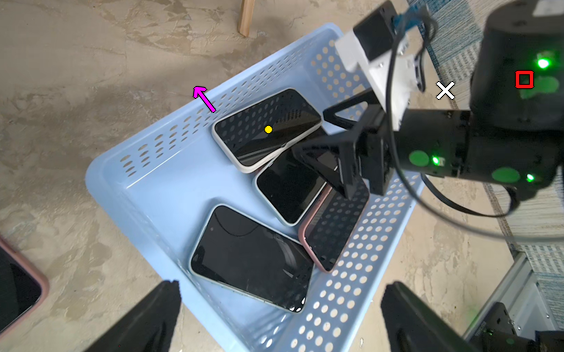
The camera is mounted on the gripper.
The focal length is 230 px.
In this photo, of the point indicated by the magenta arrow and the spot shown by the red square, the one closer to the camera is the spot shown by the red square.
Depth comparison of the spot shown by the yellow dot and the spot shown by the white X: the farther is the spot shown by the white X.
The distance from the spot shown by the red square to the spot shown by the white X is 61.5 cm.
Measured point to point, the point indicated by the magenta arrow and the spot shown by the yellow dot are 10.1 cm apart.
